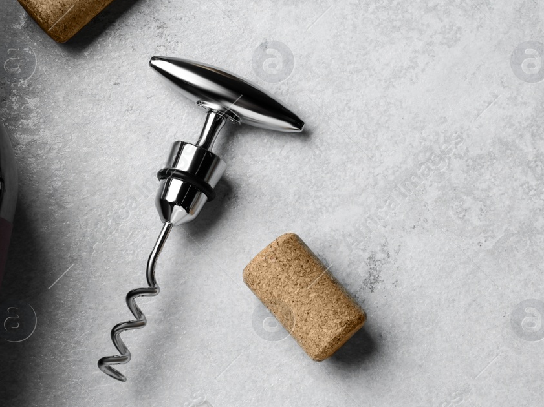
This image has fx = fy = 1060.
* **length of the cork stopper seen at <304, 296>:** 4.2 cm
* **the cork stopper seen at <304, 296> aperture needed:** 2.3 cm
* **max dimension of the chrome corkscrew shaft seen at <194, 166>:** 10.8 cm
